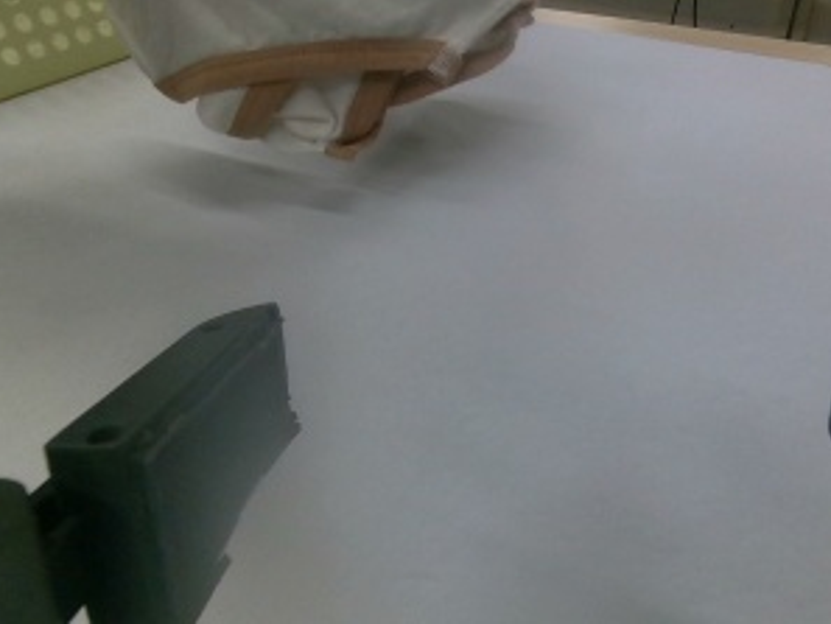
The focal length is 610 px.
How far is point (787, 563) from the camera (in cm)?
13.6
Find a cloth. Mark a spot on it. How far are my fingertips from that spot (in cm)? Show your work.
Where the fingertips would meet: at (550, 334), depth ≈ 11.2 cm
Cloth: at (303, 40), depth ≈ 21.0 cm
Forward = object depth − fingertip depth = 21.0 − 11.2 = 9.8 cm
Right of the fingertips ≈ -7.8 cm
Down from the fingertips ≈ -9.5 cm
Total distance = √(forward² + right² + down²) = √(9.8² + (-7.8)² + (-9.5)²) = 15.7 cm
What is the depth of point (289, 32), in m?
0.210
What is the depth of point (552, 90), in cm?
34.0
